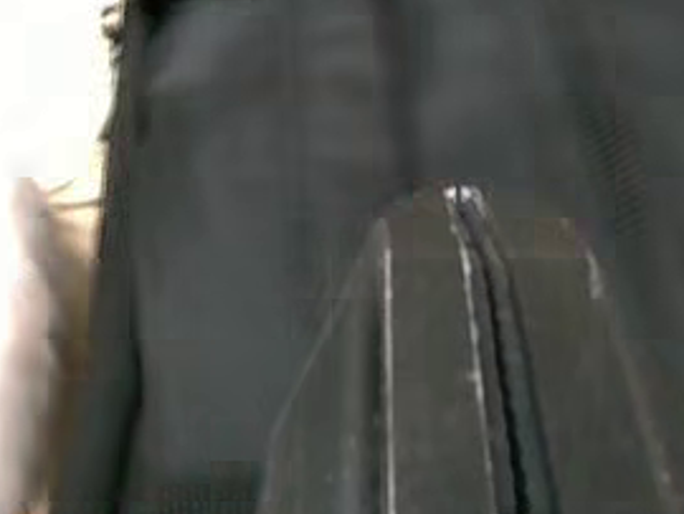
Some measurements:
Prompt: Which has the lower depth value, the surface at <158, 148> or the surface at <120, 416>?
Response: the surface at <120, 416>

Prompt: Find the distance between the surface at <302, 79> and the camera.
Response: 21.5 cm

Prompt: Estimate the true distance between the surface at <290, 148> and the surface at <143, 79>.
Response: 4.4 cm

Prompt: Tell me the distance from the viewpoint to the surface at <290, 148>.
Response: 20.6 cm

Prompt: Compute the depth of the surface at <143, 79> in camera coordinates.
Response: 22.6 cm

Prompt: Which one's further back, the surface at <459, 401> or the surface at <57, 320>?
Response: the surface at <57, 320>

